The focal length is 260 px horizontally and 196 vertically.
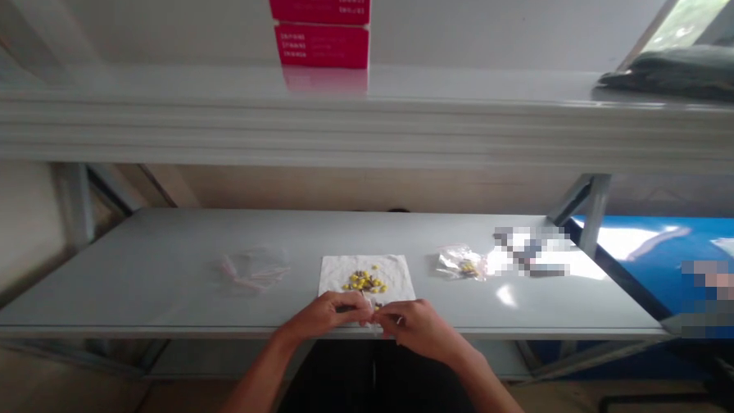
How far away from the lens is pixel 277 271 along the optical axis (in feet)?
1.67

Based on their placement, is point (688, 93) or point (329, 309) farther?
point (329, 309)

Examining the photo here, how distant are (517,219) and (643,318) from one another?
339 millimetres

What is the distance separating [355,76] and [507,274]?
0.53 m

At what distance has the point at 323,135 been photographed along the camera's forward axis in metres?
0.14

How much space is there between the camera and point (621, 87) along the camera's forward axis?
194 mm

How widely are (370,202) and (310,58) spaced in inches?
26.79

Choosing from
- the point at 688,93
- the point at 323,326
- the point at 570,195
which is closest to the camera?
the point at 688,93

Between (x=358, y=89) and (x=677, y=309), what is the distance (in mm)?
722

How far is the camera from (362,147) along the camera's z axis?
0.15m

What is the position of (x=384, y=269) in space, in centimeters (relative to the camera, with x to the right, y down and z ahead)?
(3.8, 17.1, 52.2)

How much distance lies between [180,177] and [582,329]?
111.4 centimetres

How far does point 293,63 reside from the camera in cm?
33.0

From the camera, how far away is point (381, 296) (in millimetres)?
460

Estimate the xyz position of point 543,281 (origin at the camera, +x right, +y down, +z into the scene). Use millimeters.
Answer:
(357, 202, 506)

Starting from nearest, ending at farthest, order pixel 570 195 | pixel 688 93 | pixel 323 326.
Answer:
pixel 688 93 < pixel 323 326 < pixel 570 195

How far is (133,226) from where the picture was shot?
0.67 m

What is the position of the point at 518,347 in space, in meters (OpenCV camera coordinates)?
(0.494, 0.611, 0.801)

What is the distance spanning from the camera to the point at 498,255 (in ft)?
1.90

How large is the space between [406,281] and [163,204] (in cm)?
81.0

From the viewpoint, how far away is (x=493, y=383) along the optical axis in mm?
278

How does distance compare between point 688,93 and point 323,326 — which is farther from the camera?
point 323,326
